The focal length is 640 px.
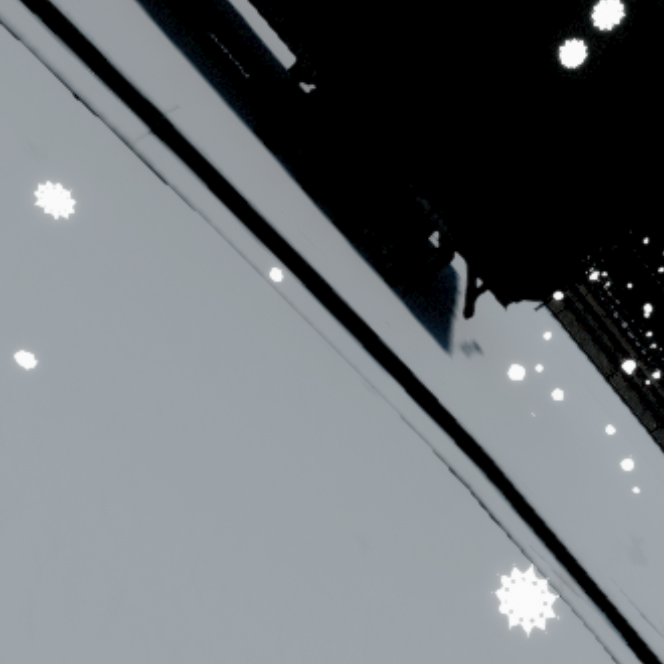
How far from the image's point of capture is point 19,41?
513 centimetres

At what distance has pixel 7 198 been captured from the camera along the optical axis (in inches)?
158

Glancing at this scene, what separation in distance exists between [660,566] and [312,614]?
733cm

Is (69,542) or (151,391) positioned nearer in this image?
(69,542)

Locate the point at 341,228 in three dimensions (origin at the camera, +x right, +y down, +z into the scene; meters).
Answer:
(0.10, -1.11, 7.16)

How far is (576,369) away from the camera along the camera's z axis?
13241 millimetres

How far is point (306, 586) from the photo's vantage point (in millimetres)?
3912

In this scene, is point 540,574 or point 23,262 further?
point 540,574

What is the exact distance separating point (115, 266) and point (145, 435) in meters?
1.31

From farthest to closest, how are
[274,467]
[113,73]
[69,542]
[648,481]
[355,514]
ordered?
[648,481] → [113,73] → [355,514] → [274,467] → [69,542]

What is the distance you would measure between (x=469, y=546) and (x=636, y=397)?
471 inches

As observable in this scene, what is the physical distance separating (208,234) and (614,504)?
704 cm

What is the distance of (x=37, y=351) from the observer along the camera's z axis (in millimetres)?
3483

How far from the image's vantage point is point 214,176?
585 centimetres

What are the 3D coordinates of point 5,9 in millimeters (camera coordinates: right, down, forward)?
(-2486, -2435, 5094)

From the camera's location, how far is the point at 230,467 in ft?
13.3

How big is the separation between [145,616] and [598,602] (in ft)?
18.9

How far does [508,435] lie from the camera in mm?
7440

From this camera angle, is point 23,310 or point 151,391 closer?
point 23,310

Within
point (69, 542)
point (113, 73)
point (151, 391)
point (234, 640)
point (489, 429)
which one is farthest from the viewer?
point (489, 429)

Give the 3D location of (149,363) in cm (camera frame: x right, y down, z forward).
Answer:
(-115, 21, 407)

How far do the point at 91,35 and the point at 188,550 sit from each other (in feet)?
14.0

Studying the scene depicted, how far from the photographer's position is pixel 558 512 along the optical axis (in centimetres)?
713
